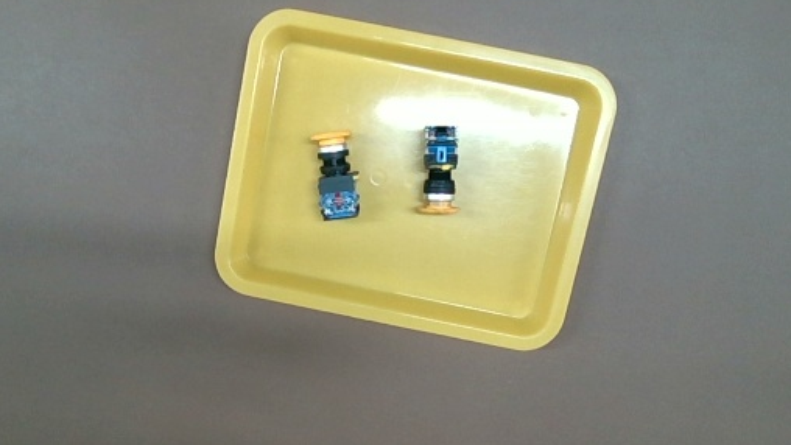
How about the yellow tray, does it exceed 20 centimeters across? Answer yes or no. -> Yes
